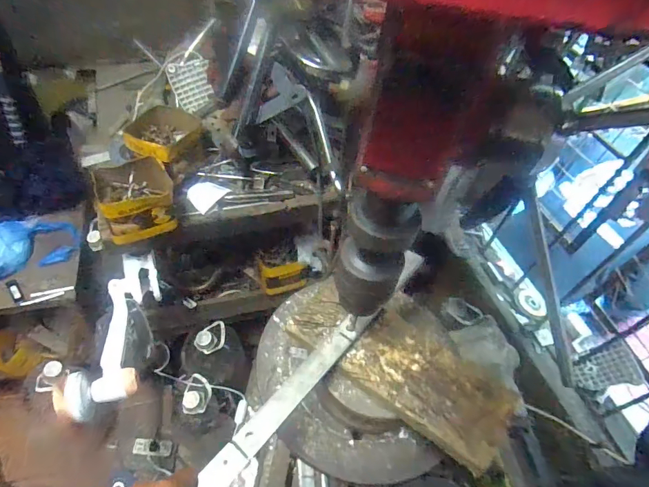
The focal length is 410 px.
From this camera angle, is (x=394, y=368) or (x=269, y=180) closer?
(x=394, y=368)

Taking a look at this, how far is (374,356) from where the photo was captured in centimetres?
44.1

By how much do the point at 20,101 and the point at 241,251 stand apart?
0.783 meters

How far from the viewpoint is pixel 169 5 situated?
1373mm

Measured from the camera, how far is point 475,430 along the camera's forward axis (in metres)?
0.403

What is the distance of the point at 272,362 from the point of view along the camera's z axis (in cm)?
49.3

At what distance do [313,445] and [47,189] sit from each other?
3.805 ft

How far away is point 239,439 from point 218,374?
0.785 metres

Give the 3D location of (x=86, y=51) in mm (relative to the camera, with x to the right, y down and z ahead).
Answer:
(-770, -621, 1259)

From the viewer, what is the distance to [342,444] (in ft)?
1.465

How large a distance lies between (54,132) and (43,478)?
3.326 feet

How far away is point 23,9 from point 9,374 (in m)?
1.049

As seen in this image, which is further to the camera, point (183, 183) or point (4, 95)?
point (4, 95)

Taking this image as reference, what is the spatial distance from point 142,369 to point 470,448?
1.073m

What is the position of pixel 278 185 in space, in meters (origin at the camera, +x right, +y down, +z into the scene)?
(-0.100, -0.123, 0.873)

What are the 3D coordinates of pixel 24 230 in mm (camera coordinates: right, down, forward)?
(-797, -33, 1017)

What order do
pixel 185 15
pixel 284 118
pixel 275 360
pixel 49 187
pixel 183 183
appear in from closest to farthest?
pixel 275 360
pixel 183 183
pixel 284 118
pixel 49 187
pixel 185 15

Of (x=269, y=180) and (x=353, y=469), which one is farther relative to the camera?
(x=269, y=180)

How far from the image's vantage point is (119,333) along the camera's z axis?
0.714 meters

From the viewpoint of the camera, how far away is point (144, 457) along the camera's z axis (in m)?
1.125

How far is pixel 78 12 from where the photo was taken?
120.6cm

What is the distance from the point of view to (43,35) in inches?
45.29

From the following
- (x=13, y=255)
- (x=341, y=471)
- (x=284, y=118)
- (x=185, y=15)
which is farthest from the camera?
(x=185, y=15)
